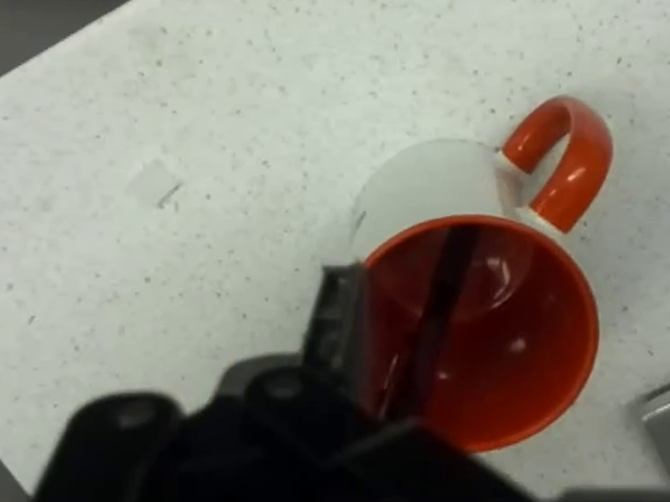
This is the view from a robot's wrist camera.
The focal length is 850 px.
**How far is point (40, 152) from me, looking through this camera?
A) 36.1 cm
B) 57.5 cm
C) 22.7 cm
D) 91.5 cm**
A

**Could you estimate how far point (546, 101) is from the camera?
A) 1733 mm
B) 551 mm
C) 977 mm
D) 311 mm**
D

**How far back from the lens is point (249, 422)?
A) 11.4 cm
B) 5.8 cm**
A

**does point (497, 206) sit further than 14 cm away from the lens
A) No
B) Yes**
B

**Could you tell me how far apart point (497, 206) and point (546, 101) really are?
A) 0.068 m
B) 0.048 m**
A

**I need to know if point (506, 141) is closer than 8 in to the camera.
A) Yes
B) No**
B

